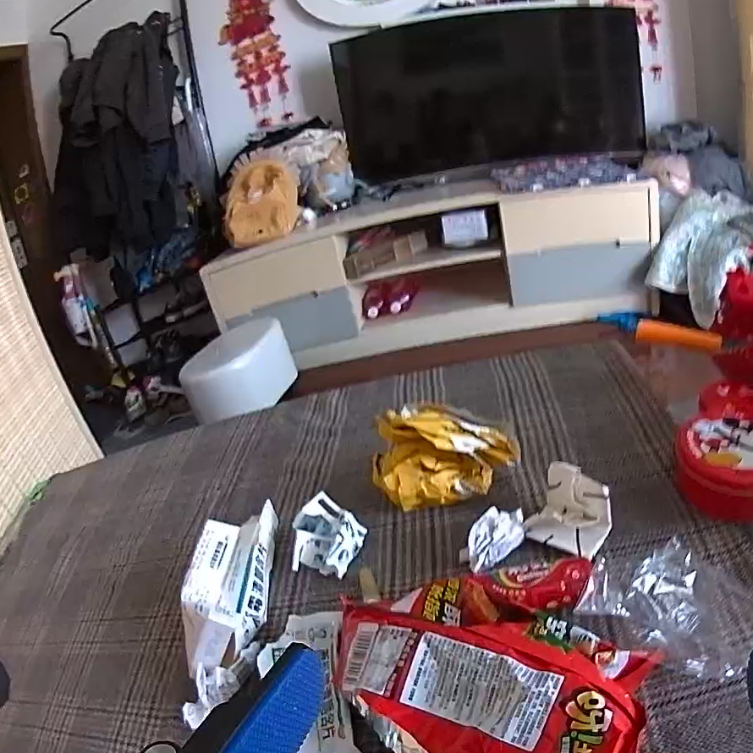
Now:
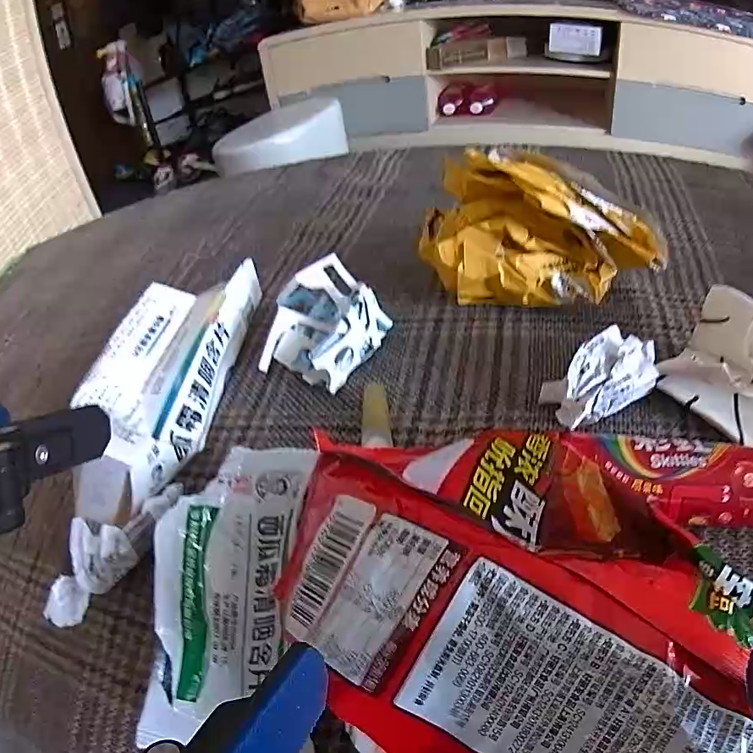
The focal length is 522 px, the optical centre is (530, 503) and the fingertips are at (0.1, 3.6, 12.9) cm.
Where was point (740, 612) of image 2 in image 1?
[557, 636]
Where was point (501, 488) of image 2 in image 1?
[439, 608]
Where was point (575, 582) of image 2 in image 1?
[467, 633]
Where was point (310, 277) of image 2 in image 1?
[310, 508]
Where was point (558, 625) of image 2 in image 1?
[462, 651]
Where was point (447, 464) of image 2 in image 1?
[411, 601]
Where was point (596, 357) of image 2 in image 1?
[483, 529]
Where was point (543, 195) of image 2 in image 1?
[436, 438]
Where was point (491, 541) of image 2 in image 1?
[431, 624]
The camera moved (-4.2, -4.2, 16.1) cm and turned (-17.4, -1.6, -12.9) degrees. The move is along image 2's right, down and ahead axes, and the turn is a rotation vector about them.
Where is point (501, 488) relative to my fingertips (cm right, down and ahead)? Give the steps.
Match in image 1: (439, 608)
Lens distortion: small
Without the rotation = (439, 608) rotated by (17.4, 1.6, 12.9) degrees = (452, 428)
Shift in y = 428 - 488 = -60 px
Pixels from centre = 428 - 503 = -75 px
Depth = (focal length × move down - pixels from centre × move ahead) / shift = (522 × (-4.2) - (-75) × 16.1) / (-60) = (-2192.4 - (-1207.5)) / (-60) = -984.9 / (-60) = 16.4 cm
Right of the camera = (x - centre x) × depth / focal length = (501 - 530) × 16.4 / 522 = -0.9 cm
Down from the camera = (y - centre y) × depth / focal length = (488 - 503) × 16.4 / 522 = -0.5 cm
Offset = (right, down, depth) - fingertips = (-0.9, -0.5, 16.4) - (0.1, 3.6, 12.9) = (-1.0, -4.1, 3.5) cm
Between the fingers? no
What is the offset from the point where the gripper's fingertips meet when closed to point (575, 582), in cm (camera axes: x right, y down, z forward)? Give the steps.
Match in image 1: (467, 633)
Lens distortion: small
Without the rotation = (467, 633) rotated by (17.4, 1.6, 12.9) degrees = (474, 458)
Shift in y = 458 - 582 = -124 px
Pixels from centre = 458 - 503 = -45 px
Depth = (focal length × move down - pixels from centre × move ahead) / shift = (522 × (-4.2) - (-45) × 16.1) / (-124) = (-2192.4 - (-724.5)) / (-124) = -1467.9 / (-124) = 11.8 cm
Right of the camera = (x - centre x) × depth / focal length = (575 - 530) × 11.8 / 522 = 1.0 cm
Down from the camera = (y - centre y) × depth / focal length = (582 - 503) × 11.8 / 522 = 1.8 cm
Offset = (right, down, depth) - fingertips = (1.0, 1.8, 11.8) - (0.1, 3.6, 12.9) = (0.9, -1.8, -1.1) cm
Between the fingers? no
